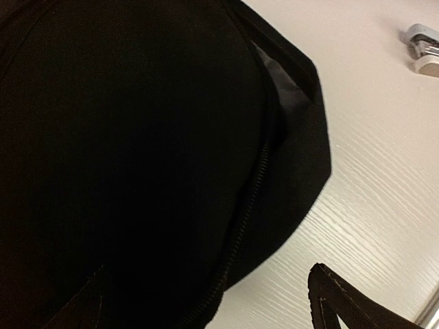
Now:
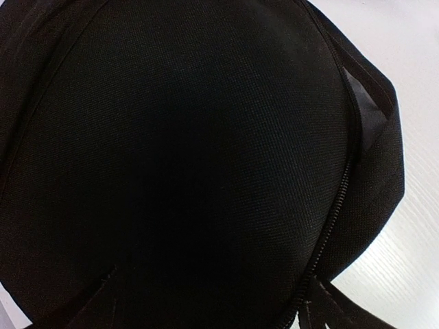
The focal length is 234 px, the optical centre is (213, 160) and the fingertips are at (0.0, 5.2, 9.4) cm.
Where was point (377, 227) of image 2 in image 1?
[304, 209]
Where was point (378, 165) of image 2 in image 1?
[302, 146]
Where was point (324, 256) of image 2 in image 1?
[249, 238]
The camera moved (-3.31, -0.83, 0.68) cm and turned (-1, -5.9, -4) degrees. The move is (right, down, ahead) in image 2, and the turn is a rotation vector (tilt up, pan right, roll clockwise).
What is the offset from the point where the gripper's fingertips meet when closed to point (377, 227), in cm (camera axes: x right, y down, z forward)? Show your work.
Same point in image 1: (304, 209)
Lens distortion: too large to triangulate
Depth ≈ 9.8 cm
Right of the camera ≈ 8.6 cm
Down from the camera ≈ 3.5 cm
From the fingertips = (right, down, depth) - fingertips = (8.6, 3.5, 9.8) - (0.0, 5.2, 9.4) = (8.6, -1.7, 0.4) cm
Would closing now pinch that exact spot? no
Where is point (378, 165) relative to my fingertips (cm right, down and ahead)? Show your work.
Same point in image 1: (302, 146)
Lens distortion: too large to triangulate
Depth ≈ 10.2 cm
Right of the camera ≈ 8.7 cm
Down from the camera ≈ 0.3 cm
From the fingertips = (right, down, depth) - fingertips = (8.7, 0.3, 10.2) - (0.0, 5.2, 9.4) = (8.7, -4.9, 0.8) cm
Would closing now pinch that exact spot? no
